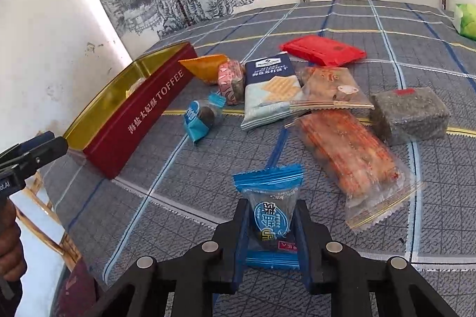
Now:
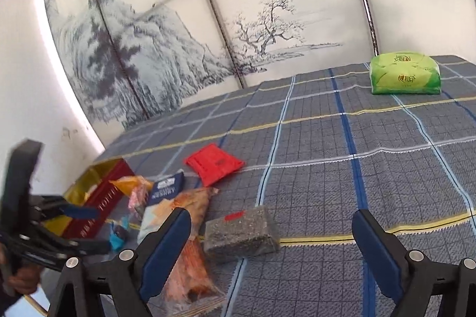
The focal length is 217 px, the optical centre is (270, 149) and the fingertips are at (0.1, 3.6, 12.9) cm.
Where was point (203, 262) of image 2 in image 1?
[379, 140]
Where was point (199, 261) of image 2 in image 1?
[377, 139]
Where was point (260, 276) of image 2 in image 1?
[437, 160]
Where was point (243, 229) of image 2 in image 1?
[425, 104]
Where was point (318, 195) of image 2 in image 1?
[457, 95]
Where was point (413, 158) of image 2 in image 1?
out of view
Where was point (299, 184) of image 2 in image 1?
[435, 82]
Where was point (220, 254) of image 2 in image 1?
[401, 131]
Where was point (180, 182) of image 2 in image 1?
[289, 62]
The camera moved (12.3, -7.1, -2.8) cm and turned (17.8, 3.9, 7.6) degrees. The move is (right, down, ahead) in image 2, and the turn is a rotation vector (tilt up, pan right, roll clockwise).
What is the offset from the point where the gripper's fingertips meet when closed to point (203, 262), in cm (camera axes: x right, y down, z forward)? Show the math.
Same point in image 1: (379, 140)
Lens distortion: too large to triangulate
Estimated depth ≈ 16.4 cm
Right of the camera ≈ -5.8 cm
Down from the camera ≈ 9.8 cm
From the fingertips = (right, down, depth) - fingertips = (-5.8, 9.8, 16.4) - (0.1, 3.6, 12.9) = (-5.9, 6.2, 3.5) cm
Would closing now pinch that exact spot? no
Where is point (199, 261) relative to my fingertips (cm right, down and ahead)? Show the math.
Same point in image 1: (377, 139)
Lens distortion: too large to triangulate
Estimated depth ≈ 16.1 cm
Right of the camera ≈ -6.0 cm
Down from the camera ≈ 9.6 cm
From the fingertips = (right, down, depth) - fingertips = (-6.0, 9.6, 16.1) - (0.1, 3.6, 12.9) = (-6.1, 6.0, 3.2) cm
Would closing now pinch that exact spot? no
